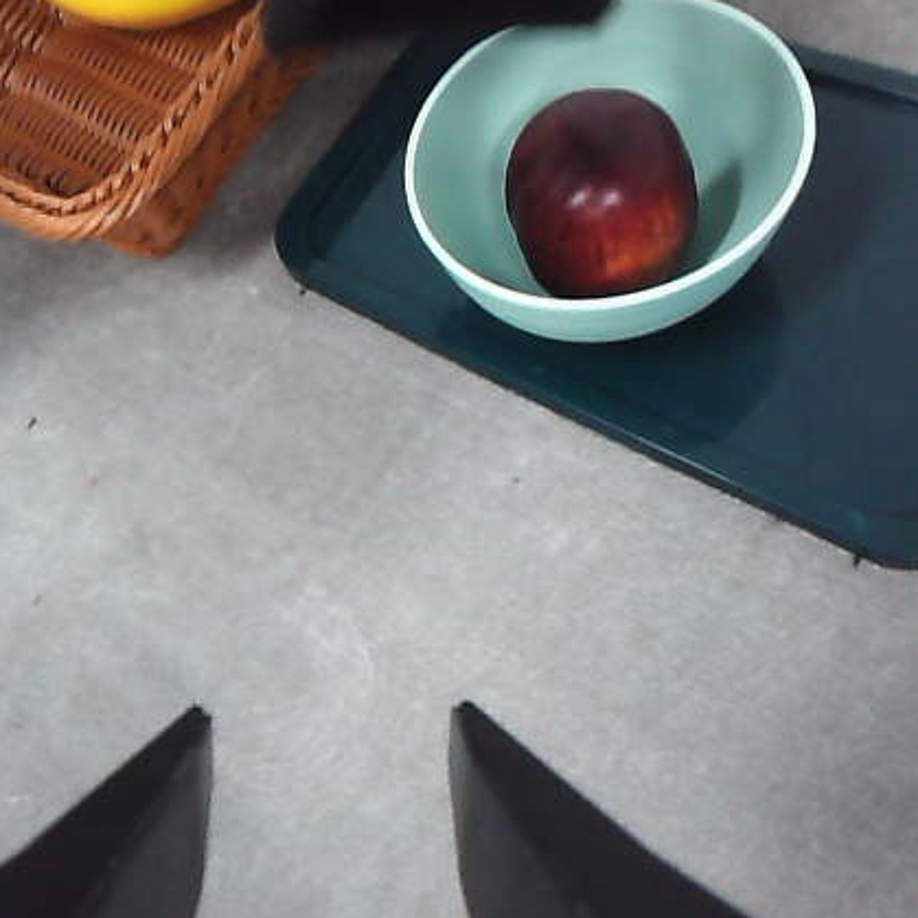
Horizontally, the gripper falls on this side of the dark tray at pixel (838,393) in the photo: left
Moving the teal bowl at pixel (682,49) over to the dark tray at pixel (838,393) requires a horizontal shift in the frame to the right.
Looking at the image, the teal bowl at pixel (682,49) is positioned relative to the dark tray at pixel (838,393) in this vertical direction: up.
